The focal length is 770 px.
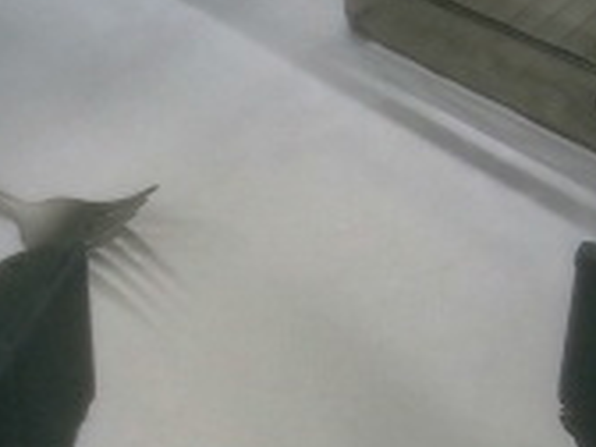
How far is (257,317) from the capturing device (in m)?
0.21

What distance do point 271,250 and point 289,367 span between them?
39mm

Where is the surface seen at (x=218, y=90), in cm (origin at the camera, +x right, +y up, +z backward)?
(-2.9, 4.8, -27.7)

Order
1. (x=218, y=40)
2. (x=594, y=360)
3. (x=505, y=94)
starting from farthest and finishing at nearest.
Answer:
(x=218, y=40), (x=505, y=94), (x=594, y=360)

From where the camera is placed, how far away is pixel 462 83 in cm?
25.3

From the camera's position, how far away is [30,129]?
0.28 metres

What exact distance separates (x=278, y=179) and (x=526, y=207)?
0.246ft

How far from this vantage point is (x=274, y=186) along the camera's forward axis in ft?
0.80

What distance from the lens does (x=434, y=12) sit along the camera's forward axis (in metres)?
0.24

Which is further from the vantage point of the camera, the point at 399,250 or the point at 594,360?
the point at 399,250

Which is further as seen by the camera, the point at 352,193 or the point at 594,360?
the point at 352,193

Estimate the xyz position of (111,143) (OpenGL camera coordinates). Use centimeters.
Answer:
(-6.5, 2.8, -26.7)

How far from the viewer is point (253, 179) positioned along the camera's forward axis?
0.808 feet

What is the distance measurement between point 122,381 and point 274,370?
42 millimetres

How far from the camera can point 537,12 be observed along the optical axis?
0.872ft

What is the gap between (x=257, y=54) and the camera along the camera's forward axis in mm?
286

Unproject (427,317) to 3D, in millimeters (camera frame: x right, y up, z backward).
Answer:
(34, -25, -205)

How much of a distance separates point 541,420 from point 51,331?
0.14m

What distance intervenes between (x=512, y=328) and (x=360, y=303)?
4.0 cm

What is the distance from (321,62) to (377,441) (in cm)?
14.4

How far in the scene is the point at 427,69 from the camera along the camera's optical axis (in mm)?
266

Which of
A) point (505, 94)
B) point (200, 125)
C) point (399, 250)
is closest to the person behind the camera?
point (399, 250)

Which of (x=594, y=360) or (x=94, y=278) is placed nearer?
(x=594, y=360)
